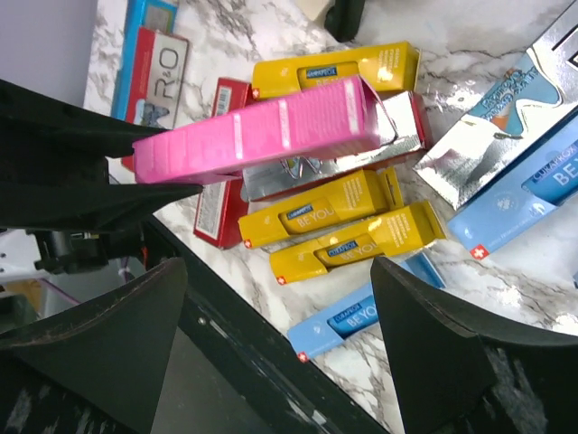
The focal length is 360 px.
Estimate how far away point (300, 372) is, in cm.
41.7
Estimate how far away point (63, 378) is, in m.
0.068
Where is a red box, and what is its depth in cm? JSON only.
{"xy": [221, 207], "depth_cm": 40.4}
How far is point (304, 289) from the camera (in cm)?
40.0
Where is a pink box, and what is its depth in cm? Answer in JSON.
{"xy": [323, 122], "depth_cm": 18.1}
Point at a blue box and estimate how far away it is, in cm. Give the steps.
Position in the image: (536, 185)
Opposite edges: (511, 169), (549, 213)
Span in the image = sqrt((549 - 511)^2 + (213 - 169)^2) = 58 px
Actual span: about 3.8 cm
Distance from the camera = focal length * actual span / span in the image = 360 * 3.8 / 58 = 23.6 cm
